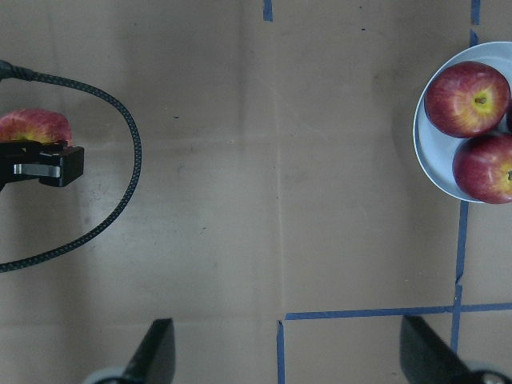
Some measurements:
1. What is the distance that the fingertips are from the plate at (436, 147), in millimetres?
359 millimetres
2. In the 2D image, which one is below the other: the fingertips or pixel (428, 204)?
the fingertips
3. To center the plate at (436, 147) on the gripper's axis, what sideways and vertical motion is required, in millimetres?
right: 196 millimetres, up: 82 millimetres
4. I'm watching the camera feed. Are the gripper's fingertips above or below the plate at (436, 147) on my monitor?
below
